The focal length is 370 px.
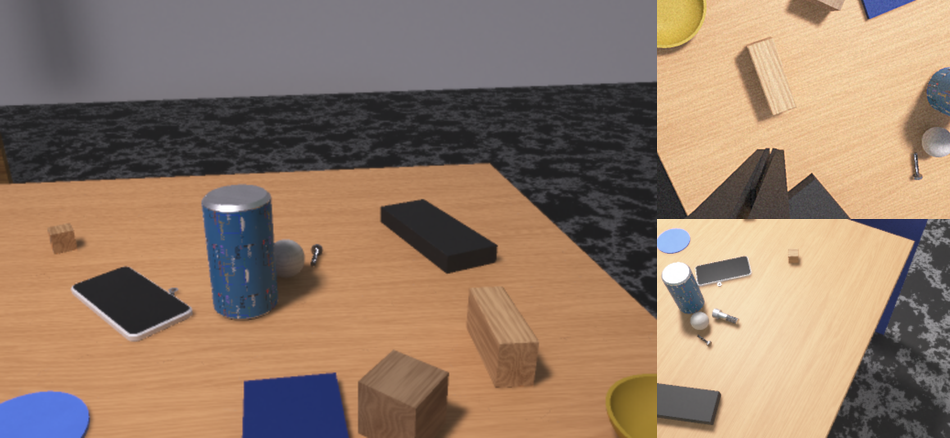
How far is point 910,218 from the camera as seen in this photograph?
55.8cm

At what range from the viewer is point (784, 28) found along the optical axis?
1.515ft

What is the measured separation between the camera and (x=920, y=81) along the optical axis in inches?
20.03

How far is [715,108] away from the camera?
47.2 centimetres

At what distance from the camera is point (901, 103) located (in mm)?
512

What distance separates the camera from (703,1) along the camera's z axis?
16.29 inches

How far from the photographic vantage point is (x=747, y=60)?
18.28 inches
